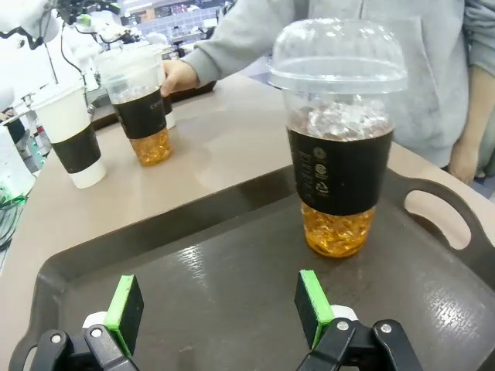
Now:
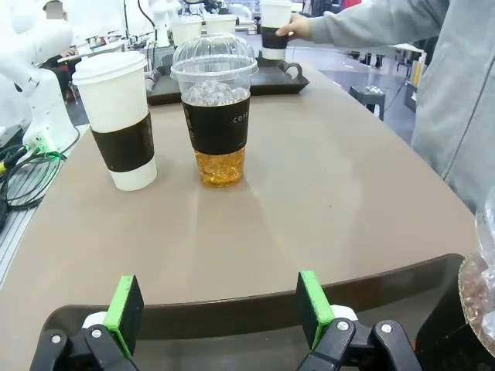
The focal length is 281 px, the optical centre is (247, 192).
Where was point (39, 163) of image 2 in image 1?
[8, 210]
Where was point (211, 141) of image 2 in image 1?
[139, 127]
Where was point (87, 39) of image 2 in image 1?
[23, 98]
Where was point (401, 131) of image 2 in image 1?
hidden
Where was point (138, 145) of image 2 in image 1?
[87, 147]
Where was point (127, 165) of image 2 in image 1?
[81, 165]
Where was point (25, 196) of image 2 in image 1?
[2, 239]
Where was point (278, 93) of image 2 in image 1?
[195, 94]
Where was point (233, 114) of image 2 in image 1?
[149, 102]
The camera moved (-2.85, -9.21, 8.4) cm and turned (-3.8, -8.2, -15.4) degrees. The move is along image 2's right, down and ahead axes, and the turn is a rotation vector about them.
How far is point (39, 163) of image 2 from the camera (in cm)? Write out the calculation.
Same point in image 1: (8, 210)
Lens distortion: too large to triangulate
Depth by eye: about 66.9 cm
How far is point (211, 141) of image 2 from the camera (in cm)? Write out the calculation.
Same point in image 1: (139, 127)
Lens distortion: too large to triangulate
Depth by eye: about 29.6 cm
